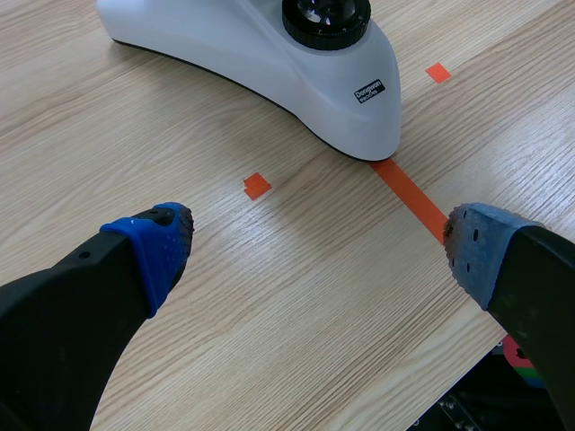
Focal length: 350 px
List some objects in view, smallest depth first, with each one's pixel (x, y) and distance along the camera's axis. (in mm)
- white microscope base: [349, 98]; 258 mm
- orange tape: [256, 186]; 292 mm
- orange tape: [411, 195]; 294 mm
- orange tape: [437, 72]; 343 mm

